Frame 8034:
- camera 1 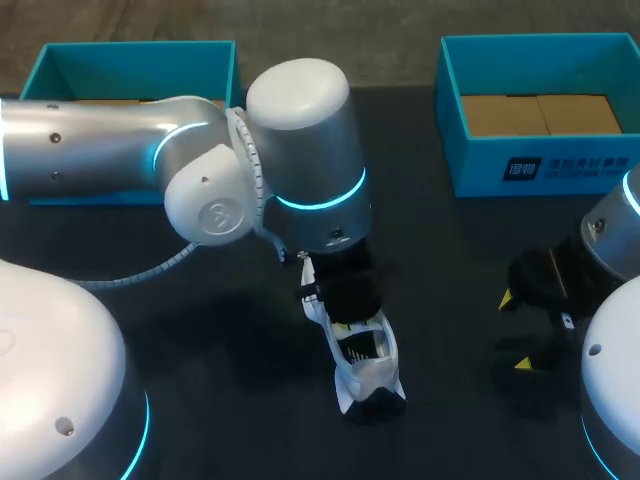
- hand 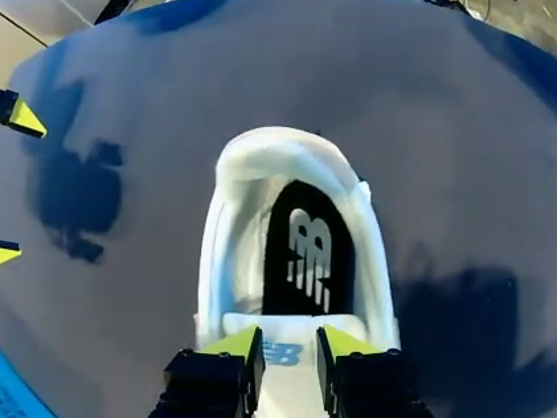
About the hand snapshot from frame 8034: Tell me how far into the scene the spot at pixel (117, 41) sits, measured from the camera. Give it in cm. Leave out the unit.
29.9
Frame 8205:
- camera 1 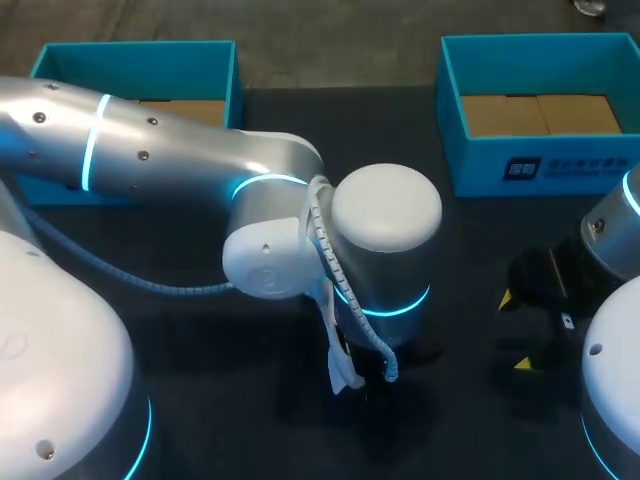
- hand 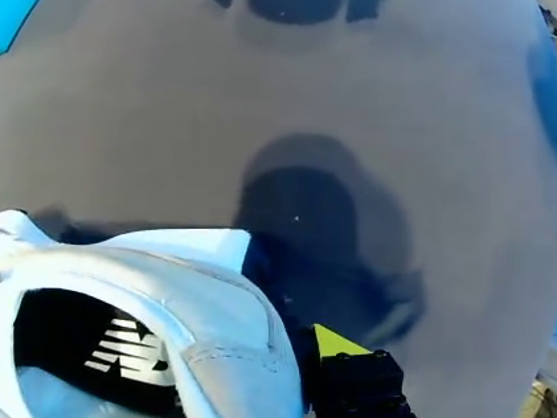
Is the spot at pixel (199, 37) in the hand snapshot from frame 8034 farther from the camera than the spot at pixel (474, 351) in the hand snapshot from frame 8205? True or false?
True
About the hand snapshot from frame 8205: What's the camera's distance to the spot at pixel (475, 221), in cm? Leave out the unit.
15.0
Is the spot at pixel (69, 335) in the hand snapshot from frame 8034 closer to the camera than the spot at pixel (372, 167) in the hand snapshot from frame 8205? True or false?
False
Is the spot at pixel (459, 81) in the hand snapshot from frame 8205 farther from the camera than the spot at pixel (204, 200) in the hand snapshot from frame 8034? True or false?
False
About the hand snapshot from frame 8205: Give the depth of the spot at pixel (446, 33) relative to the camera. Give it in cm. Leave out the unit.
15.8
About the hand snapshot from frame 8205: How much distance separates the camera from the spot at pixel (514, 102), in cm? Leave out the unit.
15.3
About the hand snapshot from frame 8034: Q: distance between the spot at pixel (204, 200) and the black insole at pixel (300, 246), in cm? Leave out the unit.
10.4
